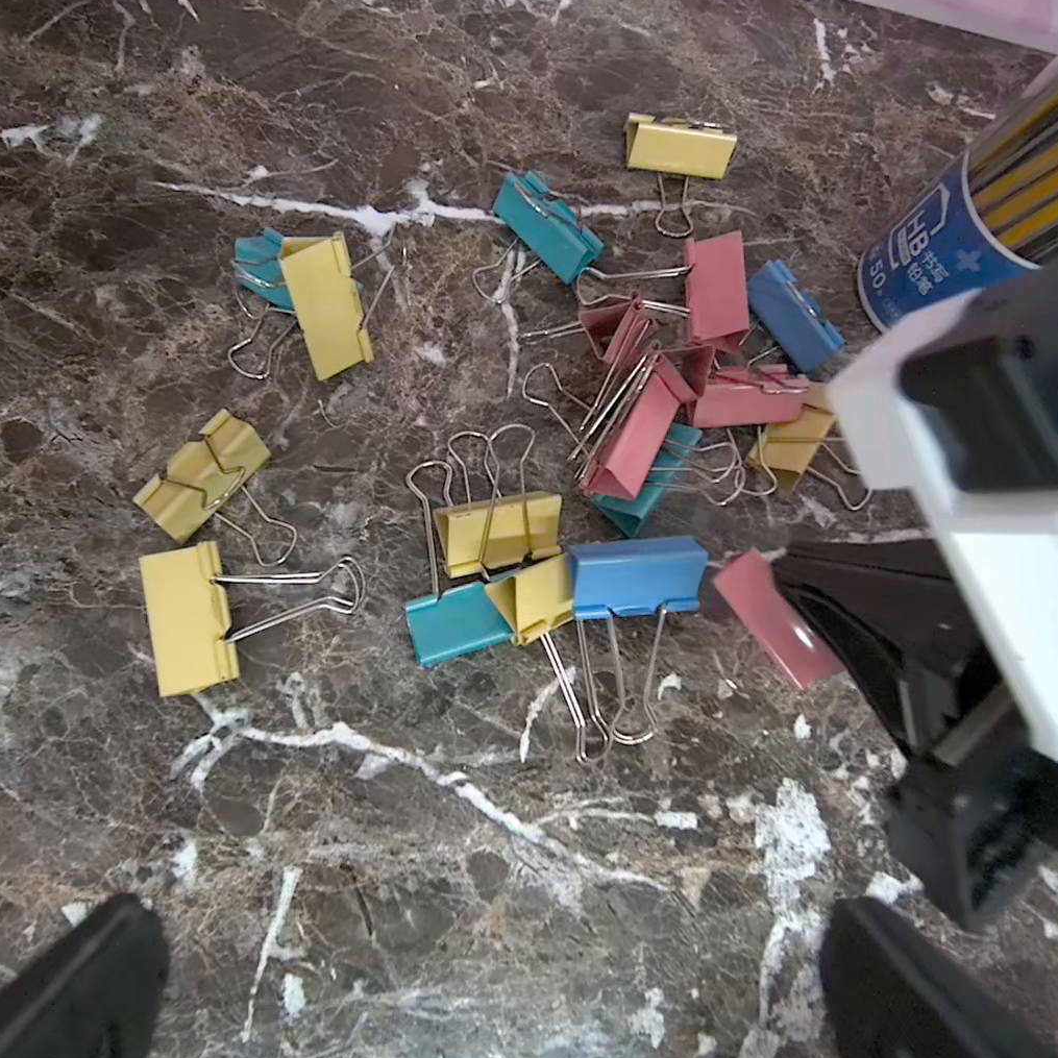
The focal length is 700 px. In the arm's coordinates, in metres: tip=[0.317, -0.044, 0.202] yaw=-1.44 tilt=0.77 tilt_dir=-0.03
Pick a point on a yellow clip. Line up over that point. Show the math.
Yellow clip: pixel (317, 273)
Spot straight below the gripper: (421, 816)
Offset right in the image ≈ -0.048 m
Offset up in the image ≈ 0.191 m
Image right, in the arm's axes = (cos(yaw), sin(yaw)) = (cos(-1.44), sin(-1.44)) = (0.130, -0.991)
Image up, in the arm's axes = (-sin(yaw), cos(yaw)) = (0.991, 0.130)
Move = offset right × image right + offset up × image up = -0.048 × (0.130, -0.991) + 0.191 × (0.991, 0.130) = (0.183, 0.072) m
Target = tip + move = (0.317, -0.044) + (0.183, 0.072) = (0.500, 0.028) m
Length of the move = √(0.183² + 0.072²) = 0.197 m
Lined up to begin with (within 0.02 m)? 0.197 ≥ 0.02, so no
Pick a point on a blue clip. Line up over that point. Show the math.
Blue clip: pixel (532, 208)
Spot straight below the gripper: (421, 816)
Offset right in the image ≈ 0.044 m
Offset up in the image ≈ 0.251 m
Image right, in the arm's axes = (cos(yaw), sin(yaw)) = (cos(-1.44), sin(-1.44)) = (0.130, -0.991)
Image up, in the arm's axes = (-sin(yaw), cos(yaw)) = (0.991, 0.130)
Move = offset right × image right + offset up × image up = 0.044 × (0.130, -0.991) + 0.251 × (0.991, 0.130) = (0.254, -0.011) m
Target = tip + move = (0.317, -0.044) + (0.254, -0.011) = (0.571, -0.055) m
Length of the move = √(0.254² + (-0.011)²) = 0.254 m
Lined up to begin with (within 0.02 m)? 0.254 ≥ 0.02, so no
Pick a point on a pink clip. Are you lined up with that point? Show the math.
Pink clip: pixel (719, 309)
Spot straight below the gripper: (421, 816)
Offset right in the image ≈ 0.133 m
Offset up in the image ≈ 0.209 m
Image right, in the arm's axes = (cos(yaw), sin(yaw)) = (cos(-1.44), sin(-1.44)) = (0.130, -0.991)
Image up, in the arm's axes = (-sin(yaw), cos(yaw)) = (0.991, 0.130)
Move = offset right × image right + offset up × image up = 0.133 × (0.130, -0.991) + 0.209 × (0.991, 0.130) = (0.224, -0.105) m
Target = tip + move = (0.317, -0.044) + (0.224, -0.105) = (0.541, -0.149) m
Length of the move = √(0.224² + (-0.105)²) = 0.247 m
Lined up (within 0.02 m)? 0.247 ≥ 0.02, so no
